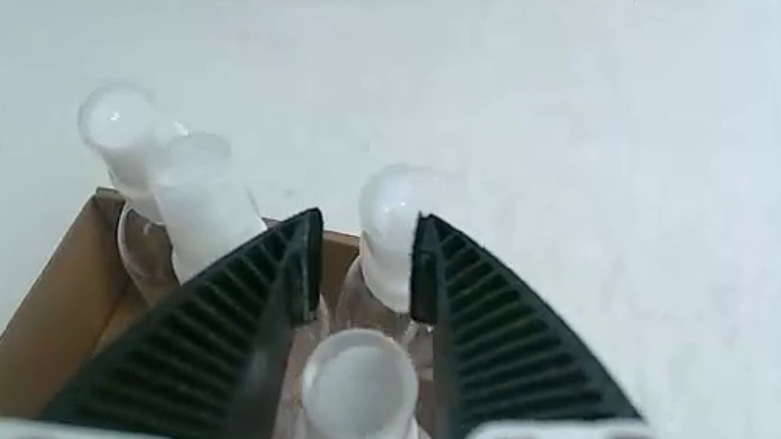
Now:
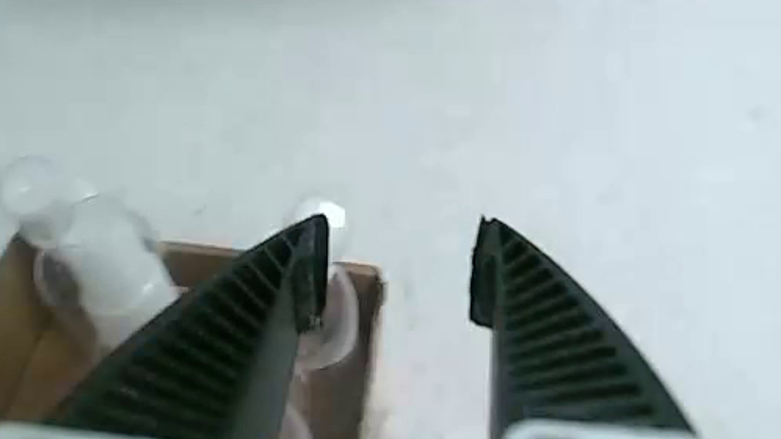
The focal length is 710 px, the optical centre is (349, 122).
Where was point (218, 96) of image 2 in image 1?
[311, 67]
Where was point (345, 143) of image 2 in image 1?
[447, 124]
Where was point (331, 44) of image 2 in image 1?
[435, 21]
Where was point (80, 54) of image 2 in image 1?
[170, 17]
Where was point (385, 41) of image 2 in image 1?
[494, 21]
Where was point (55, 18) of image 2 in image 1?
out of view
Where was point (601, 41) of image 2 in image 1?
[744, 33]
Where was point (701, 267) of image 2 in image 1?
out of view
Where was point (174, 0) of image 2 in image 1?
out of view
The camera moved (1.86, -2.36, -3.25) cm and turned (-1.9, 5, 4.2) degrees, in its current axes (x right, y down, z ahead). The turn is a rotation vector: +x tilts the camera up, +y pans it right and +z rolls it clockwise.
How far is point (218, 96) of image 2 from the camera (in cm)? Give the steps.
Same point in image 1: (311, 67)
Lens distortion: small
With the camera's turn undone = (311, 67) rotated by (1.9, -5, -4.2) degrees = (243, 48)
Parallax in y = 48 - 96 = -48 px
Pixels from centre = 48 - 122 = -74 px
Depth = (focal length * move down - pixels from centre * move ahead) / parallax = (710 * (-2.36) - (-74) * (-3.25)) / (-48) = (-1675.6 - 240.5) / (-48) = -1916.1 / (-48) = 39.9 cm
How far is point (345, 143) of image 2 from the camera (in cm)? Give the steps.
Same point in image 1: (447, 124)
Lens distortion: small
With the camera's turn undone = (447, 124) rotated by (1.9, -5, -4.2) degrees = (384, 96)
Parallax in y = 96 - 143 = -47 px
Pixels from centre = 96 - 122 = -26 px
Depth = (focal length * move down - pixels from centre * move ahead) / parallax = (710 * (-2.36) - (-26) * (-3.25)) / (-47) = (-1675.6 - 84.5) / (-47) = -1760.1 / (-47) = 37.4 cm
